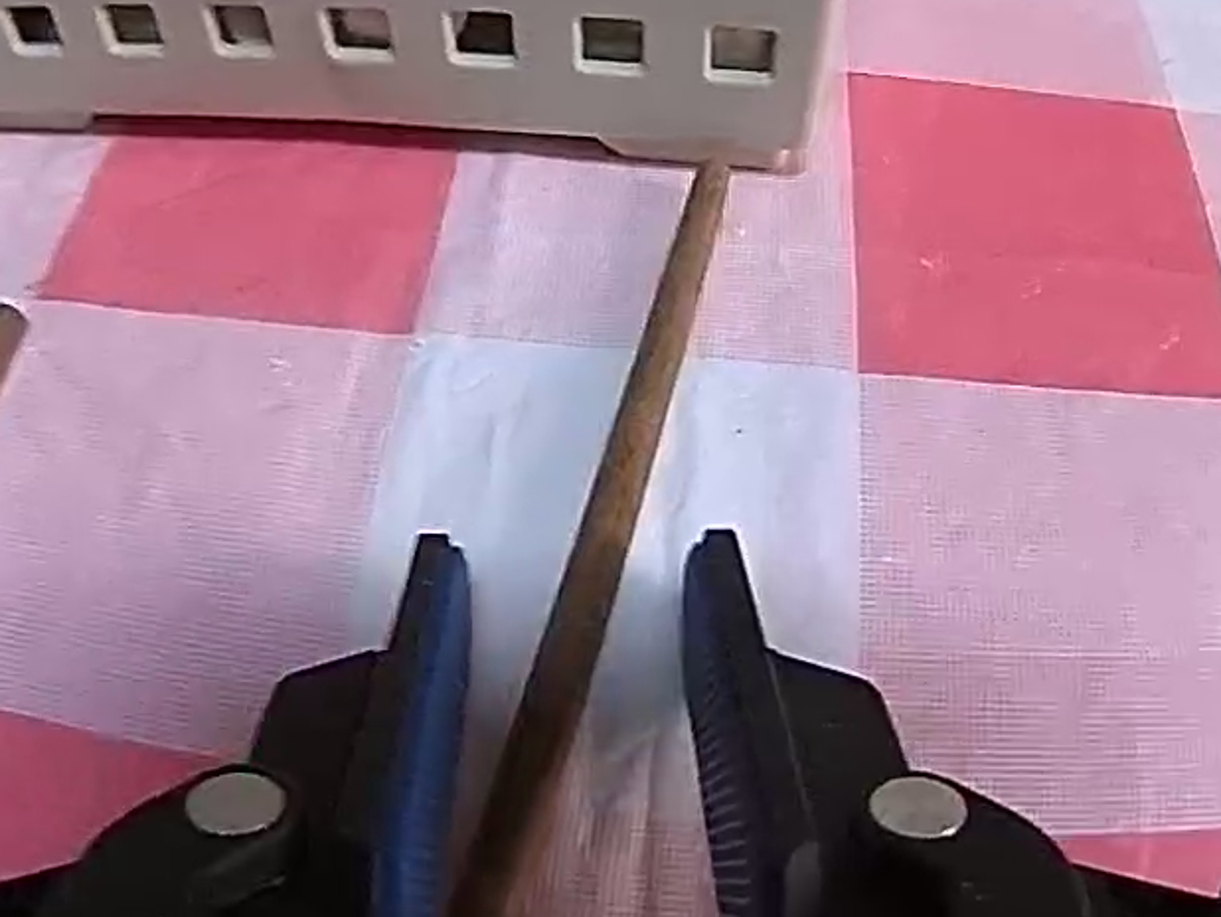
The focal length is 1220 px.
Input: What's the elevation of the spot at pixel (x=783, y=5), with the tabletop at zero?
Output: 32 mm
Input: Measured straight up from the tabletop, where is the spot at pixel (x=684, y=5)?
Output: 31 mm
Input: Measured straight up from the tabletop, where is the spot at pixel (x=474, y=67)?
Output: 18 mm
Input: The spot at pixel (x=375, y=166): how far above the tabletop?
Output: 0 mm
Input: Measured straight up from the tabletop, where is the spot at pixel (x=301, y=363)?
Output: 0 mm
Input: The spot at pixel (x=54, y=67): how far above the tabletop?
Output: 16 mm
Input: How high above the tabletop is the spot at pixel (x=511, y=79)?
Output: 16 mm
